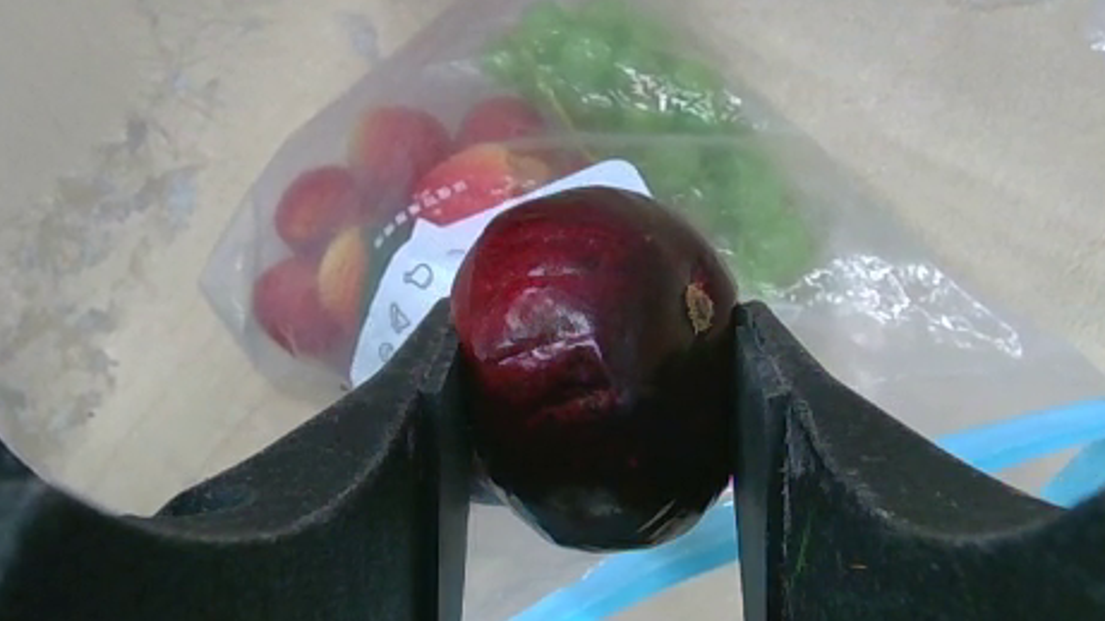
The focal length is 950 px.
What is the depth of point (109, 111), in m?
0.49
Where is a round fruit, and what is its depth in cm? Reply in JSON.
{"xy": [593, 341], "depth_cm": 11.6}
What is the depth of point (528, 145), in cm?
28.8
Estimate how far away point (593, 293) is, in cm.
11.8
